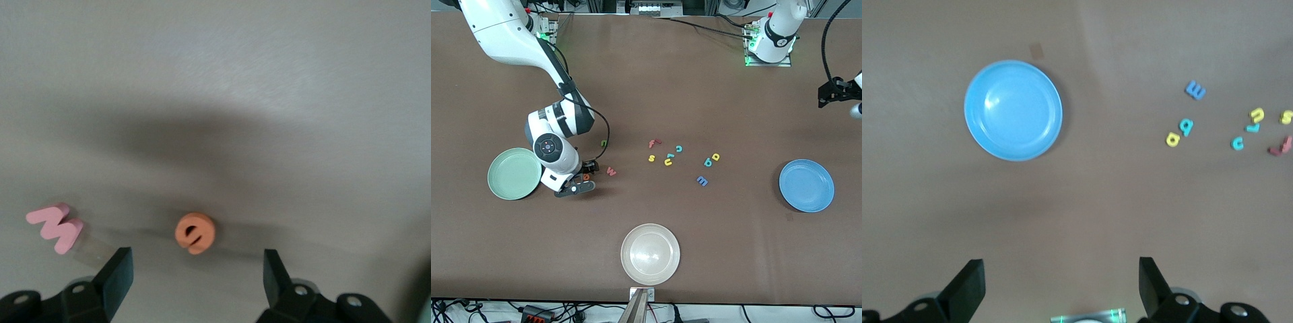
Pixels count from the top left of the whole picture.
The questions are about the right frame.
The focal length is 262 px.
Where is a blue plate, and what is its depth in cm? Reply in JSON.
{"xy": [1013, 109], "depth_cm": 53.9}
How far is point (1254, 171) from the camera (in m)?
0.574
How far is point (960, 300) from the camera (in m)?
0.120
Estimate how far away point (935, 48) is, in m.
0.516
